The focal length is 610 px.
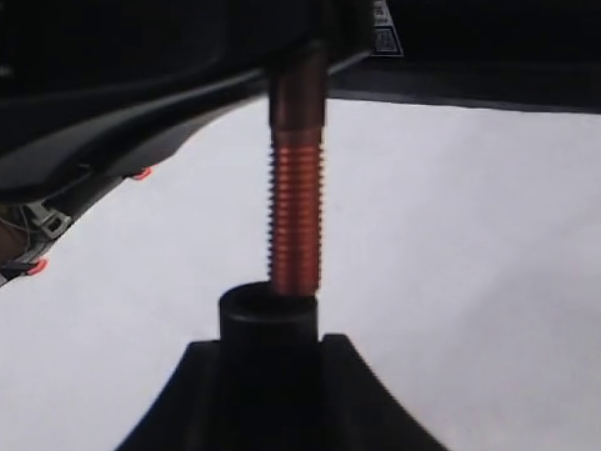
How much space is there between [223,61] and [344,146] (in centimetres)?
50.8

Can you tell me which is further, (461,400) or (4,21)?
(461,400)

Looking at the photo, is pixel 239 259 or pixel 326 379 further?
pixel 239 259

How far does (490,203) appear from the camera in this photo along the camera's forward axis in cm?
46.1

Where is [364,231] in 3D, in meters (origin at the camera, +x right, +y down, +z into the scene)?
(0.051, 0.005, 0.492)

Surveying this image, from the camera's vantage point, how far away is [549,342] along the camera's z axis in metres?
0.36

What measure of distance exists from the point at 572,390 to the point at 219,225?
344 millimetres

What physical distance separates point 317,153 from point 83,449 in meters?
0.40

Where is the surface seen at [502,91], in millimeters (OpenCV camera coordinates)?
(182, -121, 567)

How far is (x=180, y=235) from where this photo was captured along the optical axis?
59.7cm

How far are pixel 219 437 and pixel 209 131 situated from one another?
0.67 meters

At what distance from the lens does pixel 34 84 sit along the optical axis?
0.354ft

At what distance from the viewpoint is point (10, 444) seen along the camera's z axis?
0.46m

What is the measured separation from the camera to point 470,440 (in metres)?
0.33

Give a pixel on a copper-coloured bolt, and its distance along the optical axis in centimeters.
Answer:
(298,209), 10.5 centimeters

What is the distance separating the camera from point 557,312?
36.9cm

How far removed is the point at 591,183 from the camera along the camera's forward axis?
1.436 feet
